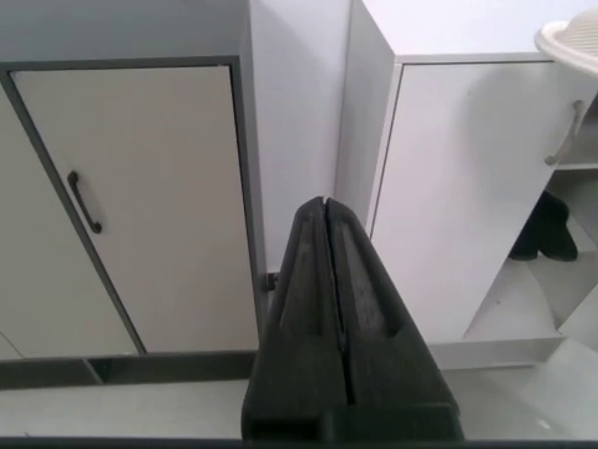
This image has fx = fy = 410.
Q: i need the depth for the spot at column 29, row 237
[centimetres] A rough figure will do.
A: Somewhere near 59 centimetres.
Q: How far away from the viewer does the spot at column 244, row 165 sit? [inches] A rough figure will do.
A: Maybe 20 inches.
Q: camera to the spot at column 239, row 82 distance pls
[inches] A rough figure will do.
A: Roughly 17 inches.
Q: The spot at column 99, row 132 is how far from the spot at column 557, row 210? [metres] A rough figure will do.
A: That's roughly 0.85 metres.
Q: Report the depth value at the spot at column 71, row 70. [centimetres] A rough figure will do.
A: The spot at column 71, row 70 sits about 42 centimetres away.
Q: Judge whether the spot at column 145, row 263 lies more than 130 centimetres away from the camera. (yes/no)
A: no
